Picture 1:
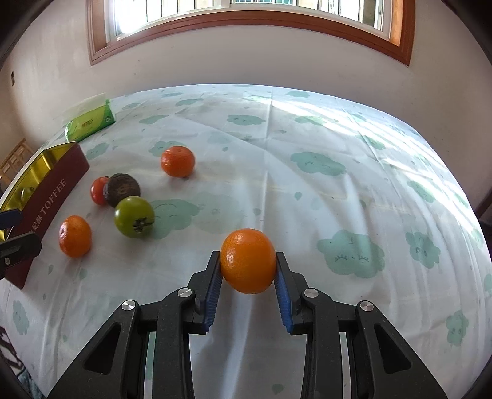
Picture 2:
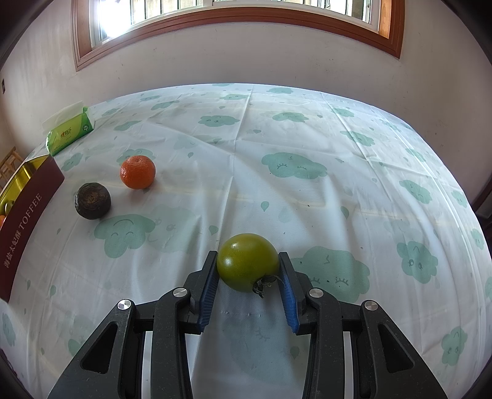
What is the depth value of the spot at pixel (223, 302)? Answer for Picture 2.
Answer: approximately 109 mm
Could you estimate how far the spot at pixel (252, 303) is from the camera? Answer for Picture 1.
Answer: approximately 118 mm
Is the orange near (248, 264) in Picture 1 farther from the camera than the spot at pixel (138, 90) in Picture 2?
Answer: no
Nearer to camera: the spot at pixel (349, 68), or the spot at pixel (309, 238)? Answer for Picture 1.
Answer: the spot at pixel (309, 238)
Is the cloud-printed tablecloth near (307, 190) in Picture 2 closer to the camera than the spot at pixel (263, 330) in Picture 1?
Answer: no
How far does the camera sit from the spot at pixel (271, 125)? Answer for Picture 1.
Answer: approximately 282 mm
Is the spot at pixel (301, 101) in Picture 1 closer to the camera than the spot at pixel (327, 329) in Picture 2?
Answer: no
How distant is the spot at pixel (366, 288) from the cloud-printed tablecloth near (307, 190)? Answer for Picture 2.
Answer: approximately 104 mm
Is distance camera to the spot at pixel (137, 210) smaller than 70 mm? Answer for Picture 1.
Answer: no
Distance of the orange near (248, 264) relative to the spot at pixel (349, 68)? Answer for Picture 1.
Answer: approximately 799 mm
